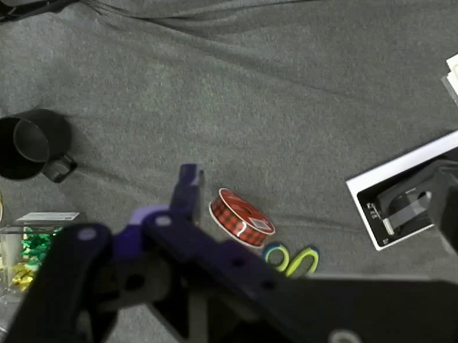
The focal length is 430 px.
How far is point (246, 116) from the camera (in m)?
0.637
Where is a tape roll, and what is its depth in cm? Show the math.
Position in the image: (239, 218)
Edges: (215, 199), (265, 239)
Apparent span = sqrt((265 - 215)**2 + (239 - 199)**2) = 64 px
True span ~ 8.9 cm
Distance from the camera = focal length * true span / apparent span = 430 * 8.9 / 64 = 59.8 cm
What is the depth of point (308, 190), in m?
0.662
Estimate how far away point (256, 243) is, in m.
0.581
